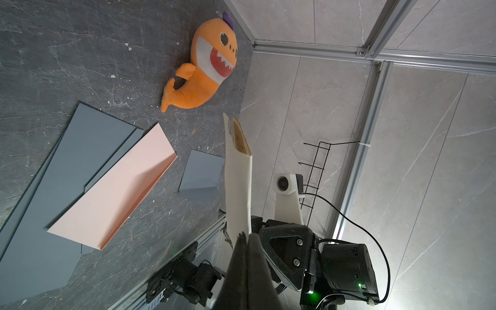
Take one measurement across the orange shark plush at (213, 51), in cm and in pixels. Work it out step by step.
Physical span ≈ 21.6 cm
Edge pixels: (182, 108), (231, 20)
Apparent span = √((231 - 182)² + (108 - 20)²) = 101 px
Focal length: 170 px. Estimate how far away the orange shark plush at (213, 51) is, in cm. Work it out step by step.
Distance from the camera = focal length × physical span / apparent span = 170 × 21.6 / 101 = 36.4 cm
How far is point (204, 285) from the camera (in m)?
0.490
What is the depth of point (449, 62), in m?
0.527
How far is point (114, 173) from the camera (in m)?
0.308
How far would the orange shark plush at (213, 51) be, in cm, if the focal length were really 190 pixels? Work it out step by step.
Distance from the camera = focal length × physical span / apparent span = 190 × 21.6 / 101 = 40.6 cm
